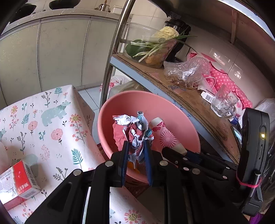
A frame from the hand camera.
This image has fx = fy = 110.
The tablecloth at (51, 120) — depth? A rough figure will do.
Answer: 0.14 meters
Is the spot at pixel (58, 50) nearer to the point the photo was taken from than the plastic bag at (187, 72)? Yes or no?
Answer: no
If I drew a straight line from the plastic bag at (187, 72) to the spot at pixel (142, 156), how long would it be? A rough figure will do.
Answer: 0.27 meters
